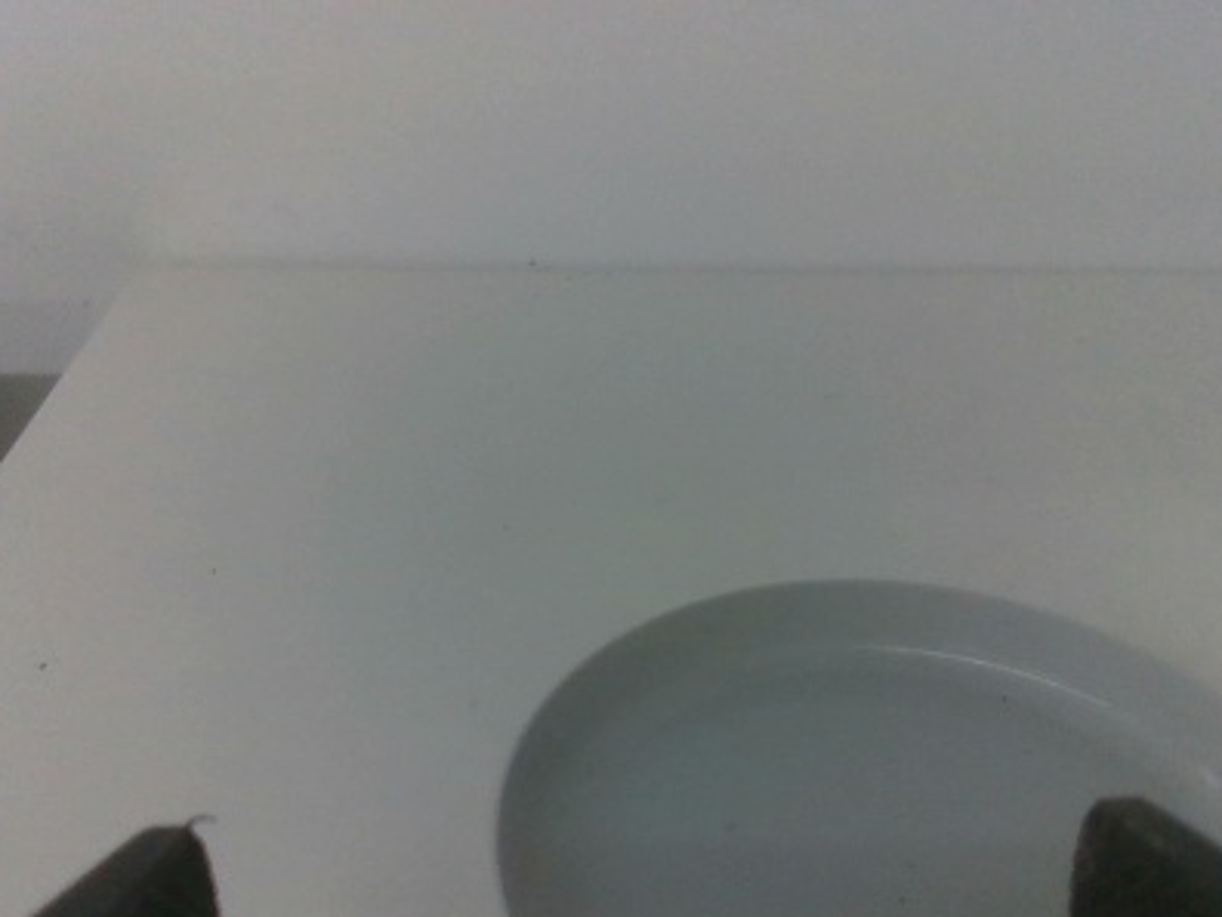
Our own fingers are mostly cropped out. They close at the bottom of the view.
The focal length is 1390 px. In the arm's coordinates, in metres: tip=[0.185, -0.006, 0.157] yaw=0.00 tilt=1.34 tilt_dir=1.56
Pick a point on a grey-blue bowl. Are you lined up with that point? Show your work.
Grey-blue bowl: pixel (881, 807)
Going straight down, the gripper lands: below the image
Offset right in the image ≈ 0.065 m
Offset up in the image ≈ 0.155 m
Image right, in the arm's axes = (cos(yaw), sin(yaw)) = (cos(0.00), sin(0.00)) = (1.000, 0.000)
Image up, in the arm's axes = (-sin(yaw), cos(yaw)) = (0.000, 1.000)
Move = offset right × image right + offset up × image up = 0.065 × (1.000, 0.000) + 0.155 × (0.000, 1.000) = (0.065, 0.155) m
Target = tip + move = (0.185, -0.006) + (0.065, 0.155) = (0.250, 0.149) m
Length of the move = √(0.065² + 0.155²) = 0.168 m
Lined up (within 0.02 m)? 0.168 ≥ 0.02, so no
